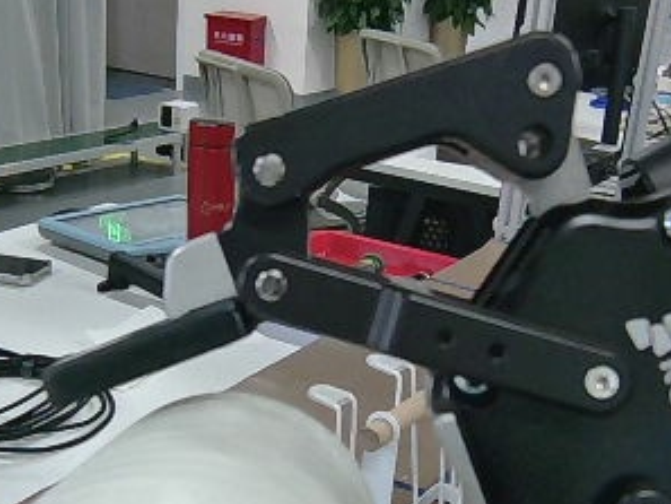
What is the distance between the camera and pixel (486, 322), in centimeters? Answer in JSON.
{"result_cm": 17.2}

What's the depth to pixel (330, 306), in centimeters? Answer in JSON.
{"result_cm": 17.4}

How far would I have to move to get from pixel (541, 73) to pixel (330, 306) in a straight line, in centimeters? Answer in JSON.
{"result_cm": 5.2}

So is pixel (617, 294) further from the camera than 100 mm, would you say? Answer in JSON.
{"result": true}

